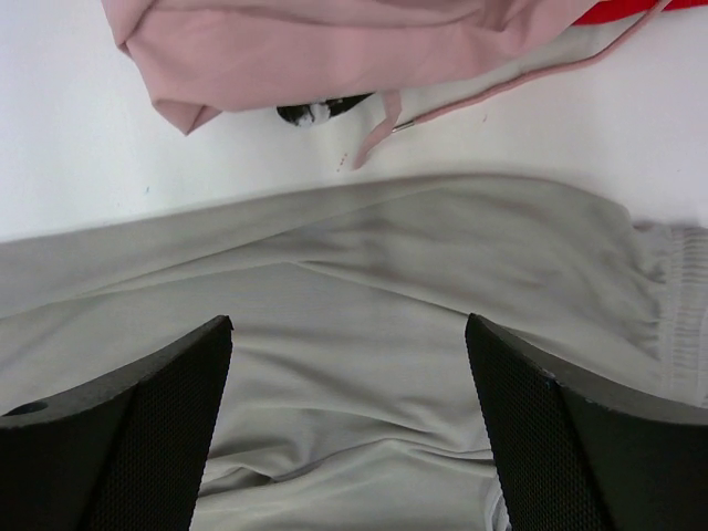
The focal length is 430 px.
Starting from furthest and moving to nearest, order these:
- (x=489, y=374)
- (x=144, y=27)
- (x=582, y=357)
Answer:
(x=582, y=357)
(x=144, y=27)
(x=489, y=374)

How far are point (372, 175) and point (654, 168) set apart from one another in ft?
0.67

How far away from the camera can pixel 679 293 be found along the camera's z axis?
306 millimetres

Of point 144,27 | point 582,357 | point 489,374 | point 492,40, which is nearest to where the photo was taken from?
point 489,374

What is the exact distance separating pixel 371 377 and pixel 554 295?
0.455 feet

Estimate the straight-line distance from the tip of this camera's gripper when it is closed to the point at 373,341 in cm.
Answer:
15.5

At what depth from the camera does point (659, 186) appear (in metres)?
0.31

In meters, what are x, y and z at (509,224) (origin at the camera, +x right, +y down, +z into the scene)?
(0.110, -0.030, 0.301)

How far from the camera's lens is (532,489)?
3.84 inches

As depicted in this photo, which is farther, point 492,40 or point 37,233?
point 37,233

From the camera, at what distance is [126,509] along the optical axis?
8.1cm

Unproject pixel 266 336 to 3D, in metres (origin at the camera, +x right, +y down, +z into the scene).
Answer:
(-0.060, 0.049, 0.301)

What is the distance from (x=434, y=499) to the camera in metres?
0.30

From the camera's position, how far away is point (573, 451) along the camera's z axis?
80 mm

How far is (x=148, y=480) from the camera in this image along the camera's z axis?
8.9 cm

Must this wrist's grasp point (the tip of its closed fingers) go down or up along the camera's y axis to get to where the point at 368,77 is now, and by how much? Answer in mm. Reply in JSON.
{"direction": "up", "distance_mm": 100}

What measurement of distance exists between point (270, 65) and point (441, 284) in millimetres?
185

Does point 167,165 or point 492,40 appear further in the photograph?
point 167,165

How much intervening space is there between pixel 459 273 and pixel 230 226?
0.533 feet

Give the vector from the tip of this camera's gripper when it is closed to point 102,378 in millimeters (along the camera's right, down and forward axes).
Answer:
(-53, 4, -56)

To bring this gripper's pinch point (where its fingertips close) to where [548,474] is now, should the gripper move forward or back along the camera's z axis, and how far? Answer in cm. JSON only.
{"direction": "back", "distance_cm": 5.9}

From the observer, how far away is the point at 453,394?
0.978 feet

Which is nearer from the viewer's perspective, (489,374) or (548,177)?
(489,374)

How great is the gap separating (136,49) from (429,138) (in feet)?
0.64

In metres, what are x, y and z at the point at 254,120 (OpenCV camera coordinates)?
(-0.068, -0.103, 0.304)

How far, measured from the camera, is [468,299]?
0.30m

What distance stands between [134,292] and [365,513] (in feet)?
0.74
